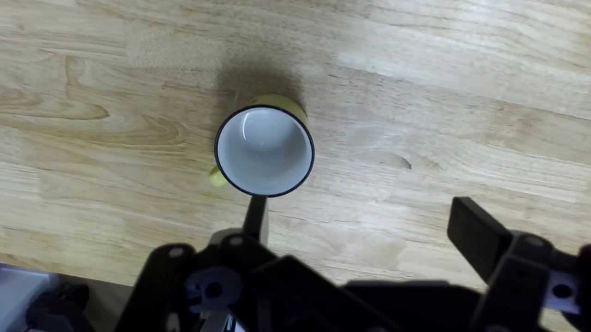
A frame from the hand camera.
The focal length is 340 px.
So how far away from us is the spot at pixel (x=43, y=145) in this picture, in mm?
Estimated at 424 millimetres.
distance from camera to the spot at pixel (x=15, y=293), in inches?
The camera is 48.2 inches from the spot at pixel (x=15, y=293).
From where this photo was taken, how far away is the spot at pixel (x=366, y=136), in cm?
Around 40.4 centimetres.
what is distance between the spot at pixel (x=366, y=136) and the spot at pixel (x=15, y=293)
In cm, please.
I'd say 145.8 centimetres.
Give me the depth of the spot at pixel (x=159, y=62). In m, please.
Depth: 0.379 metres.
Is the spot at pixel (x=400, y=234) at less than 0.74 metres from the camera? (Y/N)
Y
